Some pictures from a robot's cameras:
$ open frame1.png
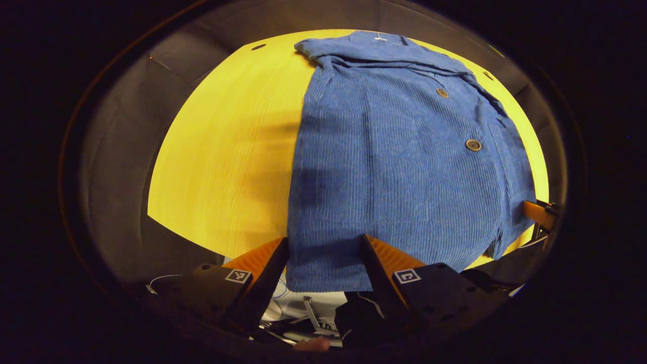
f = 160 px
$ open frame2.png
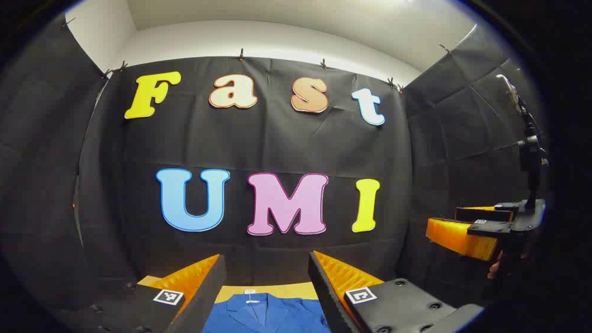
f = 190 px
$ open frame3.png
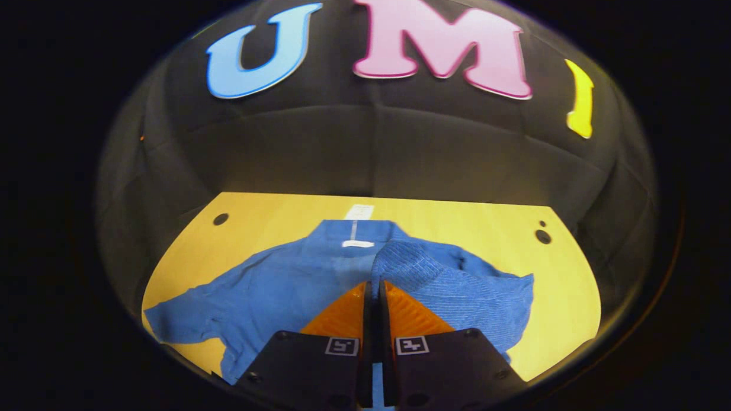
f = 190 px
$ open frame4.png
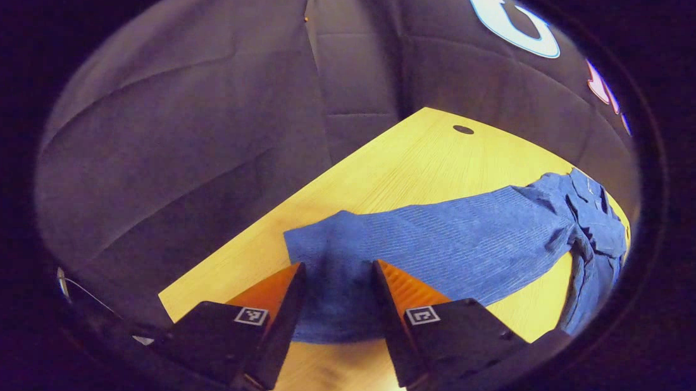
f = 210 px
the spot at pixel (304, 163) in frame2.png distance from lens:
83 centimetres
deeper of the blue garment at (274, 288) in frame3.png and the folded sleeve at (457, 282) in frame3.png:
the blue garment
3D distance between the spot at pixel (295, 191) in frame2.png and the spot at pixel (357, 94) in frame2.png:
67 centimetres
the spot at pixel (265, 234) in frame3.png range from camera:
38 centimetres
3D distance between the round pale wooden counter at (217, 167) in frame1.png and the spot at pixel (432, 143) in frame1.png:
29 centimetres
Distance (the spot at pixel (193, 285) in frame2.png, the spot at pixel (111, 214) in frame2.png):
100 centimetres
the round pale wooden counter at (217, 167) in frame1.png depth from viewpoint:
19 centimetres
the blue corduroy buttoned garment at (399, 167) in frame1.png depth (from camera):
16 centimetres
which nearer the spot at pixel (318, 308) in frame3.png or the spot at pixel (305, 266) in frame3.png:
the spot at pixel (318, 308) in frame3.png
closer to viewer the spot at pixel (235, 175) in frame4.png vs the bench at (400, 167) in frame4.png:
the bench at (400, 167) in frame4.png
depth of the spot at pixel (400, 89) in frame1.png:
17 centimetres
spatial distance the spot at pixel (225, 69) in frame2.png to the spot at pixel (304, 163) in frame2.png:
67 centimetres
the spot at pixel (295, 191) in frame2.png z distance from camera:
81 centimetres
